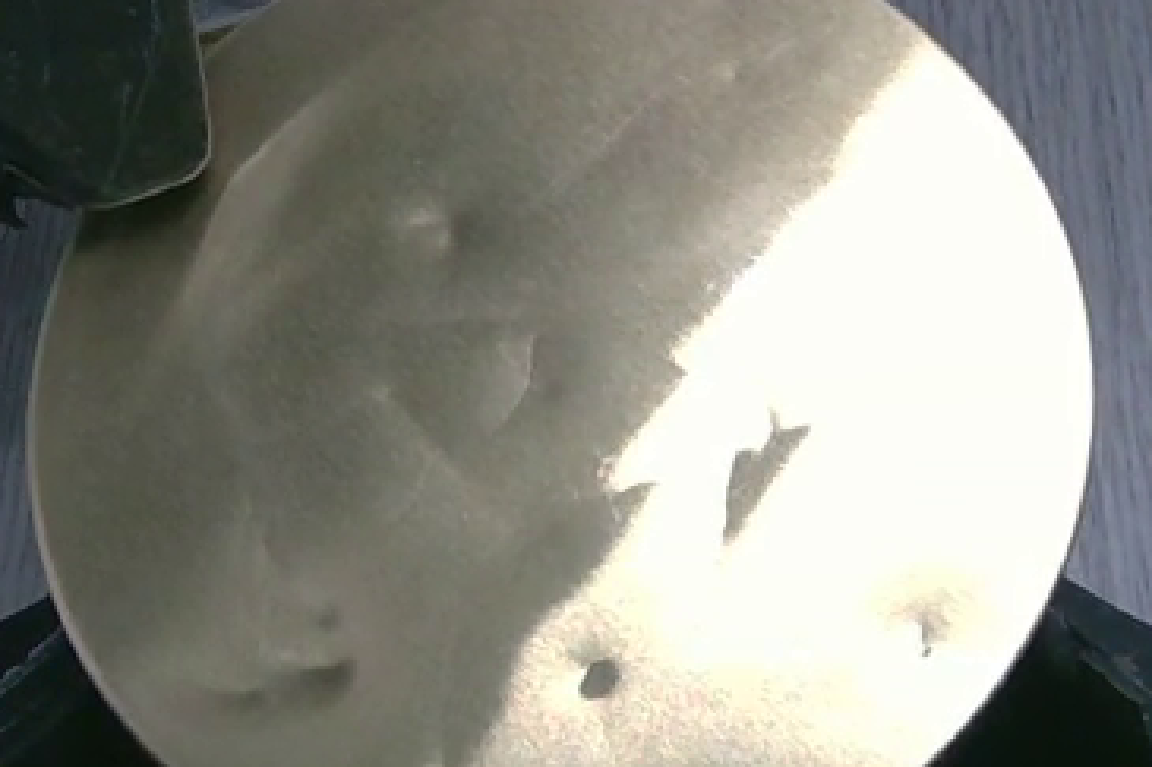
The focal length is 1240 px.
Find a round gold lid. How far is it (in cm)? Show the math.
Position in the image: (560, 465)
Edges: (216, 151), (963, 721)
Size in pixels = sqrt((963 - 216)^2 + (721 - 151)^2) = 940 px
True size: about 7.2 cm
Distance from the camera = focal length * true size / size in pixels = 1240 * 7.2 / 940 = 9.5 cm
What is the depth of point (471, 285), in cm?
9.5
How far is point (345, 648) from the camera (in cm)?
8.6
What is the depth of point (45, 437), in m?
0.094
